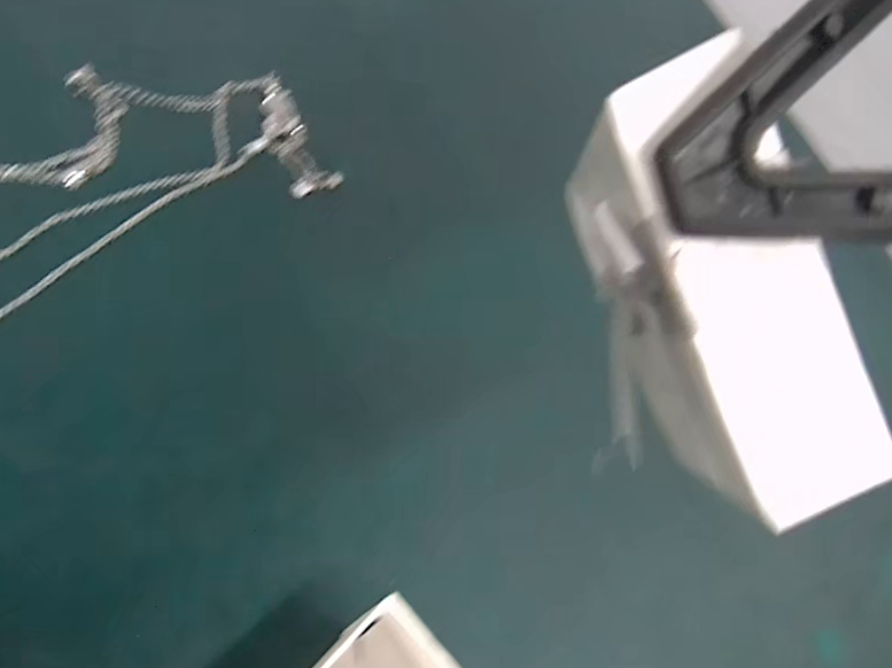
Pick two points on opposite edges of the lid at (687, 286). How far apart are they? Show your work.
Physical size ≈ 7.7 cm
Edges: (613, 92), (781, 533)
Size in the image = √((781 − 613)² + (533 − 92)²) = 472 px
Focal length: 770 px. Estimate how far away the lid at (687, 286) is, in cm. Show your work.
Distance from the camera = focal length × physical size / size in the image = 770 × 7.7 / 472 = 12.6 cm
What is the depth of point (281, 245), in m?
0.28
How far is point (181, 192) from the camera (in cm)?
26.5
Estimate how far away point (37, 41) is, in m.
0.26
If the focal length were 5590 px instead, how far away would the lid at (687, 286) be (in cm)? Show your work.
Distance from the camera = focal length × physical size / size in the image = 5590 × 7.7 / 472 = 91.2 cm
